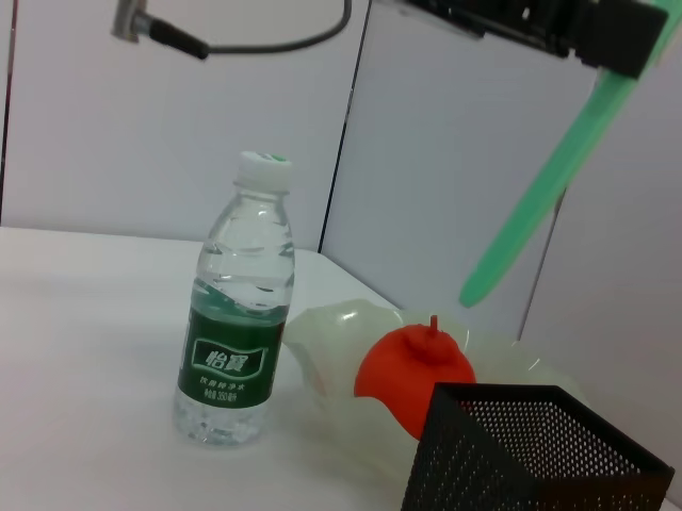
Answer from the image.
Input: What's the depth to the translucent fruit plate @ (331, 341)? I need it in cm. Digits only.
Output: 51.0
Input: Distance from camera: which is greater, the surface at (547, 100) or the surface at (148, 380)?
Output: surface at (547, 100)
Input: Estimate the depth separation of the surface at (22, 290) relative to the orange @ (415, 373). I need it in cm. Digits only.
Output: 11.8
